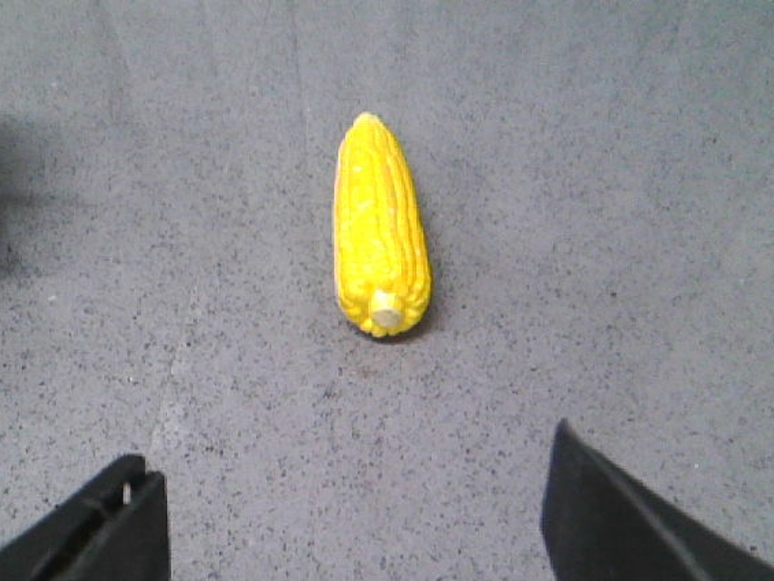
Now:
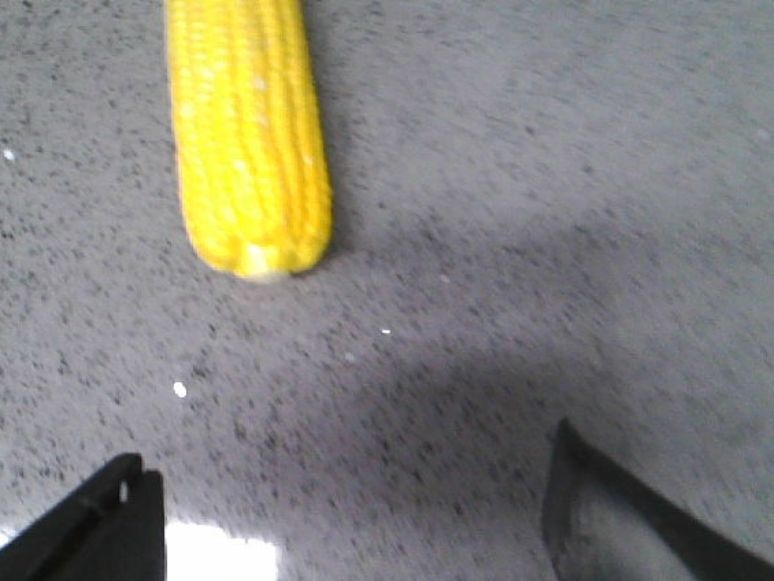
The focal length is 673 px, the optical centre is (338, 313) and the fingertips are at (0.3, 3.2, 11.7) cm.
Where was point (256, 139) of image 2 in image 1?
[387, 232]
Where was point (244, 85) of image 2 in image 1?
[381, 211]
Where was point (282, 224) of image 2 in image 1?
[401, 275]
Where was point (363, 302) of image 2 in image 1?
[450, 359]
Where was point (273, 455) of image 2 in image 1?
[379, 450]
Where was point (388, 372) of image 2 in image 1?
[468, 402]
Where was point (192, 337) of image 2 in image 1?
[325, 373]
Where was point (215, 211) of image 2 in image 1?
[358, 268]
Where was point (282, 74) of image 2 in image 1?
[404, 210]
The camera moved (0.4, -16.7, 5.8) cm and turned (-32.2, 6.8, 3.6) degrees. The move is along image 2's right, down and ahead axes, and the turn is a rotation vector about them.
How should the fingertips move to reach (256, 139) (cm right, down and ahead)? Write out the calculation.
Match in image 1: (387, 232)
Lens distortion: small
With the camera's turn undone = (387, 232) rotated by (32.2, -6.8, -3.6) degrees = (286, -234)
Shift in y = -234 - 139 = -373 px
Pixels from centre = -234 - 313 = -547 px
Depth = (focal length * move down - pixels from centre * move ahead) / shift = (673 * (-16.7) - (-547) * 5.8) / (-373) = (-11239.1 - (-3172.6)) / (-373) = -8066.5 / (-373) = 21.6 cm
Right of the camera = (x - centre x) * depth / focal length = (256 - 338) * 21.6 / 673 = -2.6 cm
Down from the camera = (y - centre y) * depth / focal length = (139 - 313) * 21.6 / 673 = -5.6 cm
From the fingertips = (right, down, depth) - fingertips = (-2.6, -5.6, 21.6) - (0.3, 3.2, 11.7) = (-2.9, -8.8, 9.9) cm
Between the fingers? no
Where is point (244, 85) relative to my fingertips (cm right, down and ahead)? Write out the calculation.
Match in image 1: (381, 211)
Lens distortion: small
With the camera's turn undone = (381, 211) rotated by (32.2, -6.8, -3.6) degrees = (276, -269)
Shift in y = -269 - 85 = -354 px
Pixels from centre = -269 - 313 = -582 px
Depth = (focal length * move down - pixels from centre * move ahead) / shift = (673 * (-16.7) - (-582) * 5.8) / (-354) = (-11239.1 - (-3375.6)) / (-354) = -7863.5 / (-354) = 22.2 cm
Right of the camera = (x - centre x) * depth / focal length = (244 - 338) * 22.2 / 673 = -3.1 cm
Down from the camera = (y - centre y) * depth / focal length = (85 - 313) * 22.2 / 673 = -7.5 cm
From the fingertips = (right, down, depth) - fingertips = (-3.1, -7.5, 22.2) - (0.3, 3.2, 11.7) = (-3.4, -10.7, 10.5) cm
Between the fingers? no
